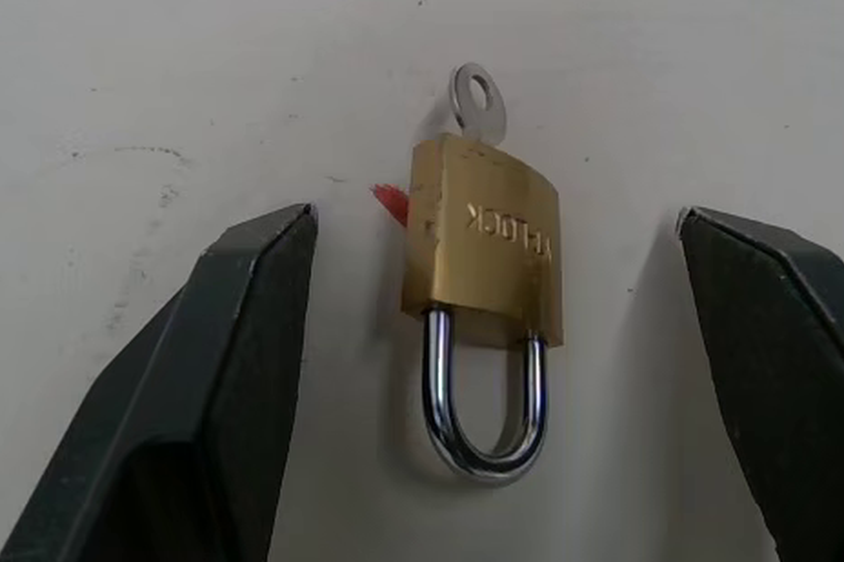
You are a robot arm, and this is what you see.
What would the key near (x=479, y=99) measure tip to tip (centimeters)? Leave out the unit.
1.4
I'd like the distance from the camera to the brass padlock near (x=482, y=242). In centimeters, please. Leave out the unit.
9.5
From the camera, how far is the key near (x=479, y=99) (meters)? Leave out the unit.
0.111
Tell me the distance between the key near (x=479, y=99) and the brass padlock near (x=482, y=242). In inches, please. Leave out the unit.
1.0
